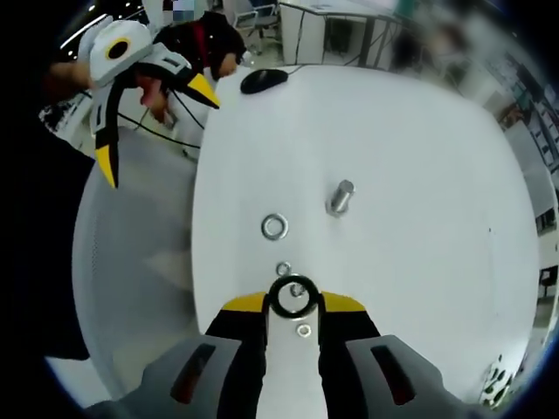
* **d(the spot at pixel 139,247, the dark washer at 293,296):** 218mm
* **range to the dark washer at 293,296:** 219mm
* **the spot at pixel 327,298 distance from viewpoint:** 96mm
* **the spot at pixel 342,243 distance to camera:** 235mm
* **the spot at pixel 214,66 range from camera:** 643mm
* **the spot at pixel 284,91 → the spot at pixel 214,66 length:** 654mm
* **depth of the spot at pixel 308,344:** 198mm
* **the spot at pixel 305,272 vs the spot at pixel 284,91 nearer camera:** the spot at pixel 305,272
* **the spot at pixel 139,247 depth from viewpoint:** 191mm
